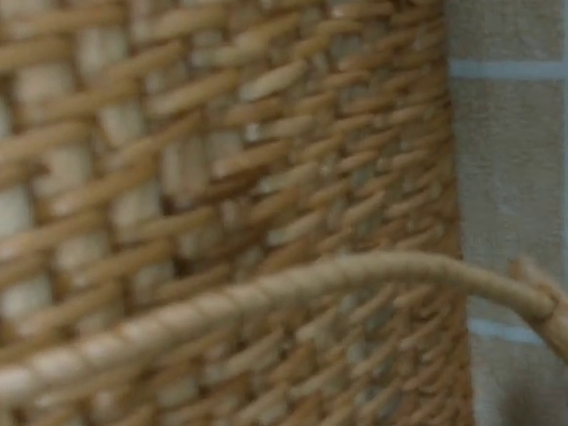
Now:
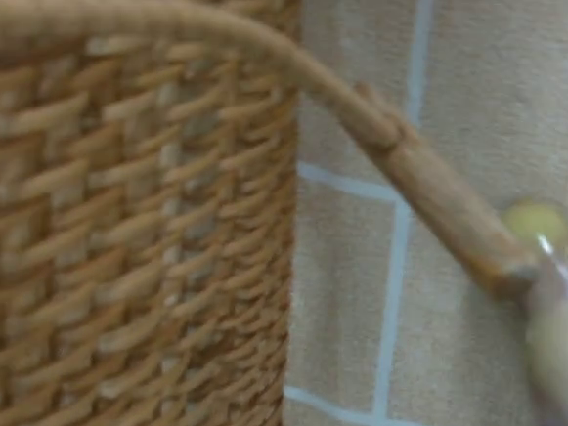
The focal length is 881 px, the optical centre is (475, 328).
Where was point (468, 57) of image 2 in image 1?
out of view
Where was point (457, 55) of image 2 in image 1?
out of view
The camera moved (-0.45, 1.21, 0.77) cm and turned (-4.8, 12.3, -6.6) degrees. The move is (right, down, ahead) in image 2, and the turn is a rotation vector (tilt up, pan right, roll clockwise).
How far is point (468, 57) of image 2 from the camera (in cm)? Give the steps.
Match in image 1: out of view, so can't triangulate
Estimated depth ~ 14.6 cm
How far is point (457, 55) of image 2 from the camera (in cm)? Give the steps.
Match in image 1: out of view, so can't triangulate
Estimated depth ~ 14.6 cm
